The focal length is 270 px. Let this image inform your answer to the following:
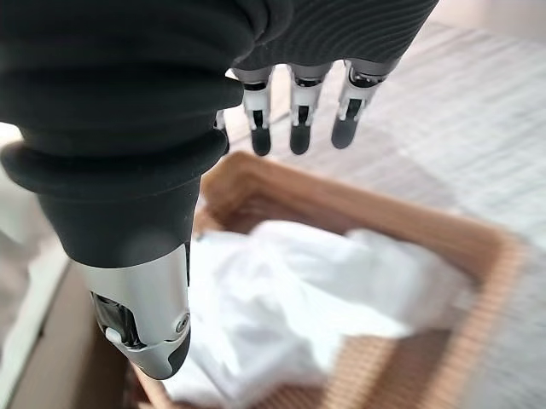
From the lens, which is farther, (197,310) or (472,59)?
(472,59)

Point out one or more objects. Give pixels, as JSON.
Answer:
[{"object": "white cloth", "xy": [299, 298]}]

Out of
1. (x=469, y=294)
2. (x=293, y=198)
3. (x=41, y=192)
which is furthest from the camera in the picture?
(x=293, y=198)

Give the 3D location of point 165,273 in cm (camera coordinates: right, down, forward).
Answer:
(-3.0, 1.8, 8.7)

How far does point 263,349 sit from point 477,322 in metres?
0.21

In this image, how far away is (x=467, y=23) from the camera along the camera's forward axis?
694mm

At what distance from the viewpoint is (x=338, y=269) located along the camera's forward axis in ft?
1.13

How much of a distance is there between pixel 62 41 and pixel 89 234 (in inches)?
1.79

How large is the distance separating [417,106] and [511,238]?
0.46 meters

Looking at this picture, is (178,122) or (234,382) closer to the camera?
(178,122)

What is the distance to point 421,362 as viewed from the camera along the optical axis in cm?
27.4

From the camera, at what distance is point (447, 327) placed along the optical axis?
28.3 centimetres

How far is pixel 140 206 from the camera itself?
0.07 metres

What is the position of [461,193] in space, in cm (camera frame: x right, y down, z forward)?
(33.1, -3.9, 44.6)

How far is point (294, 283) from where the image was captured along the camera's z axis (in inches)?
13.90

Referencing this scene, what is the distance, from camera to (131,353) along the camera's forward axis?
0.10 m

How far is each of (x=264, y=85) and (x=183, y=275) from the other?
11.3cm

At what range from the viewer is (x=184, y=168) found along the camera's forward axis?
67 millimetres
